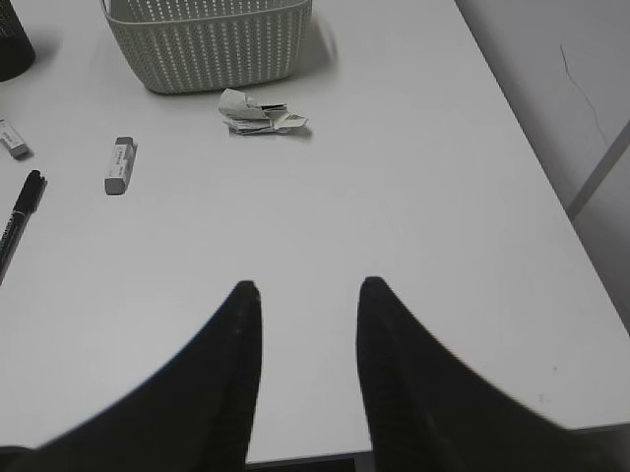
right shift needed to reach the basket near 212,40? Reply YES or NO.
NO
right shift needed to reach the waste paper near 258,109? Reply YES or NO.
NO
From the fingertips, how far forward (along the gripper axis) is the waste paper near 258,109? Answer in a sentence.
In the pointing direction, the distance still to close between the jaws and the waste paper near 258,109 is 0.381 metres.
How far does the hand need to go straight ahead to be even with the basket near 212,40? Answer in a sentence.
For the fingertips to be even with the basket near 212,40, the arm must advance 0.404 metres.
